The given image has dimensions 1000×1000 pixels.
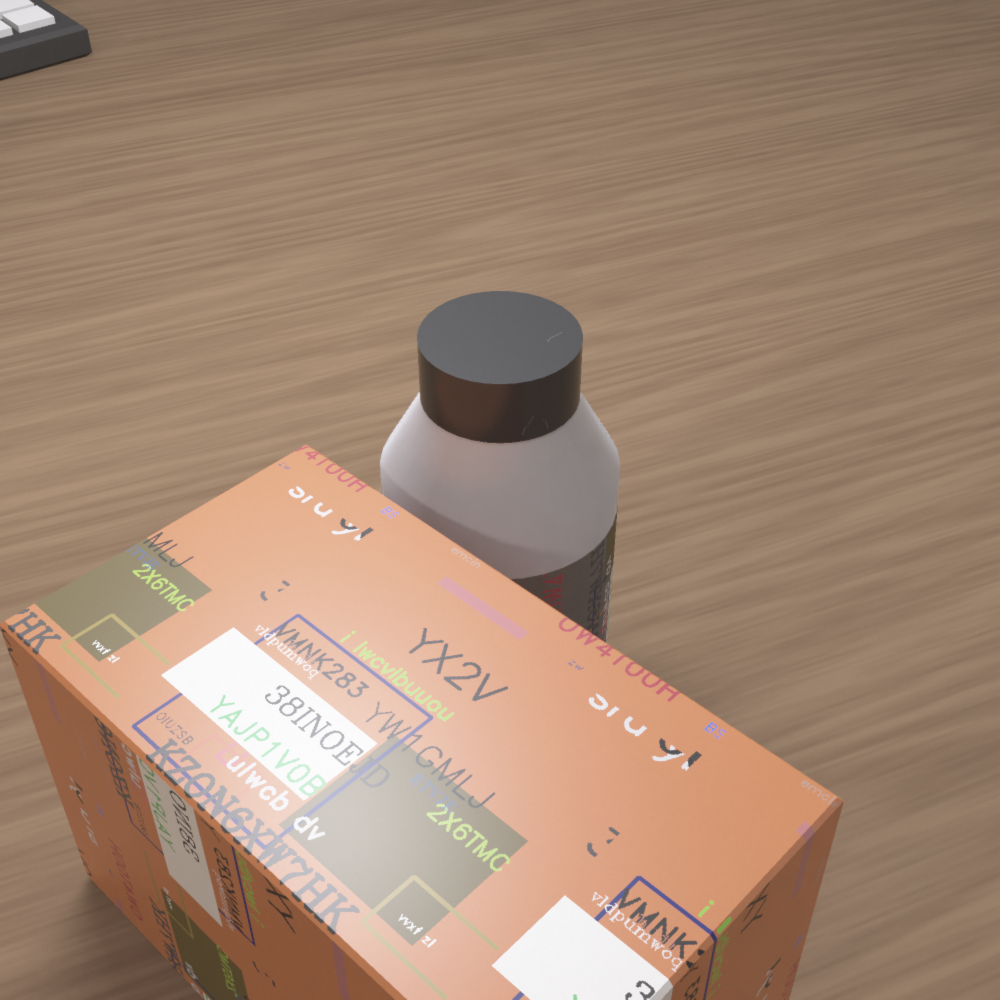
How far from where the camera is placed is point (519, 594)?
22.2cm

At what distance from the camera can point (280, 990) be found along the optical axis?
205 mm

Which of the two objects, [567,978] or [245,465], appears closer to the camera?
[567,978]

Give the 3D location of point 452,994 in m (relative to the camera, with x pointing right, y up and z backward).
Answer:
(-0.006, -0.062, -0.168)

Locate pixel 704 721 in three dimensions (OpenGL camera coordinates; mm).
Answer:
(31, -33, -202)

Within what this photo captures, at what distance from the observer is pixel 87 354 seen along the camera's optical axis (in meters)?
0.403

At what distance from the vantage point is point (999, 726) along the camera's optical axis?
294 mm

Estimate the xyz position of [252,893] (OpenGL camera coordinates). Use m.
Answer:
(-0.035, -0.056, -0.190)

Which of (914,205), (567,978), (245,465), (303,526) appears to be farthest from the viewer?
(914,205)

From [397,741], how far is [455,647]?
0.068ft

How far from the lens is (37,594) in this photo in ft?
1.068

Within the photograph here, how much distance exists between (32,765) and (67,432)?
0.118m

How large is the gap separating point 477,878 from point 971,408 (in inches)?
10.09

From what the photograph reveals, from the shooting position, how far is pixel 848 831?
0.898 ft

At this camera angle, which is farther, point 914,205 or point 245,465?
point 914,205

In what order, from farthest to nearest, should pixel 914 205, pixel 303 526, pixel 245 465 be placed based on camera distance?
pixel 914 205 > pixel 245 465 > pixel 303 526

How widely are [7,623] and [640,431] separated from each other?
0.201m

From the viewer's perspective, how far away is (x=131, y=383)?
0.392m

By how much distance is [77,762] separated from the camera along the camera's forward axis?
22.6 centimetres

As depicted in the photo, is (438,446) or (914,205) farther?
(914,205)

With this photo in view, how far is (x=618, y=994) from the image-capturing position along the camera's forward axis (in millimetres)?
168

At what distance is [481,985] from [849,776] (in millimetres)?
138

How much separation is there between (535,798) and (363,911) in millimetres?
30
